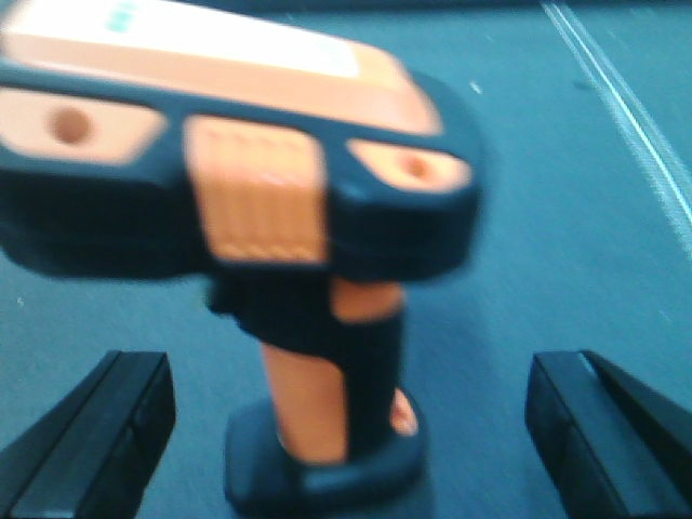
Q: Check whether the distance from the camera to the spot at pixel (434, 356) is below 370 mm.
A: yes
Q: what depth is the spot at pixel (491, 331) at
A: about 274 mm
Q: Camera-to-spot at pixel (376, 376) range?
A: about 159 mm
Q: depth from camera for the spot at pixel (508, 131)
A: about 421 mm
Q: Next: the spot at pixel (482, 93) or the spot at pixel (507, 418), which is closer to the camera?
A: the spot at pixel (507, 418)
